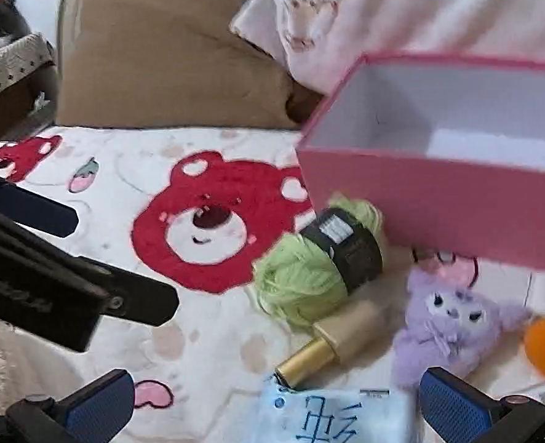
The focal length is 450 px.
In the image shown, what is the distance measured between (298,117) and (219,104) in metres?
0.124

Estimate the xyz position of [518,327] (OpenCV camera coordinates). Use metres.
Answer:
(0.198, 0.081, 0.322)

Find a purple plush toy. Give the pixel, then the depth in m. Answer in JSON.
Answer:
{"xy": [450, 330], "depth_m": 0.308}

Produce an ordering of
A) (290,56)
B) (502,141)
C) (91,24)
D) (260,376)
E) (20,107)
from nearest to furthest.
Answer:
(260,376) → (502,141) → (290,56) → (91,24) → (20,107)

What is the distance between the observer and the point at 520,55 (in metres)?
0.453

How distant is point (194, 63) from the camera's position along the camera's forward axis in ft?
2.230

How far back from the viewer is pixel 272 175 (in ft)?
1.871

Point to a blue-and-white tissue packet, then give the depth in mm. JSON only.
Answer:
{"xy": [327, 437], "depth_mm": 296}

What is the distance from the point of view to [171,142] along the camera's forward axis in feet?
2.324

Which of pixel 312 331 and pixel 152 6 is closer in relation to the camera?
pixel 312 331

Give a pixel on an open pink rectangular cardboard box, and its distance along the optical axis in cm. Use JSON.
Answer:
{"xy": [459, 207], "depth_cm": 35.7}

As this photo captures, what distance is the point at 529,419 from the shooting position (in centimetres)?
7.4

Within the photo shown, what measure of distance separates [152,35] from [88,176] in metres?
0.263

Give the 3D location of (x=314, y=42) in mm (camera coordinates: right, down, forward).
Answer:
(53, -236, 568)

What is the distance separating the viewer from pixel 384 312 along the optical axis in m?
0.374

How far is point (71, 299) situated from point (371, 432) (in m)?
0.234

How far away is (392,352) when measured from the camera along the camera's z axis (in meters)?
0.344

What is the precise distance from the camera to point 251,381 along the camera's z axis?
359mm

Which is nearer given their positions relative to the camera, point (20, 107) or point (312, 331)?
point (312, 331)

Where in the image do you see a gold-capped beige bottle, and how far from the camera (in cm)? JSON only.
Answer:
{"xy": [336, 336], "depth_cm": 34.8}

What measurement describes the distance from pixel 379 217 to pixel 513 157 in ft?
0.679

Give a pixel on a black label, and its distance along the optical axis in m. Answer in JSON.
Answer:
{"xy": [353, 248], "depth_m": 0.366}
